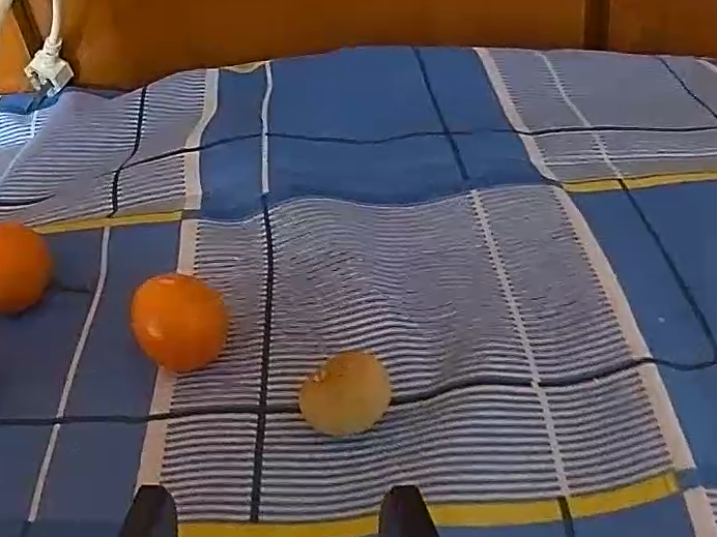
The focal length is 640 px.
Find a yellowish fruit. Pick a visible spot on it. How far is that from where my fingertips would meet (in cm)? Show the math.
Where the fingertips would meet: at (282, 507), depth ≈ 12.9 cm
Yellowish fruit: at (345, 393), depth ≈ 19.1 cm
Forward = object depth - fingertip depth = 19.1 - 12.9 = 6.2 cm
Right of the fingertips ≈ 2.0 cm
Down from the fingertips ≈ -1.8 cm
Total distance = √(forward² + right² + down²) = √(6.2² + 2.0² + (-1.8)²) = 6.8 cm
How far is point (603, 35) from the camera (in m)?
0.37
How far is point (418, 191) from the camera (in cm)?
27.5
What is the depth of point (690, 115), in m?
0.29
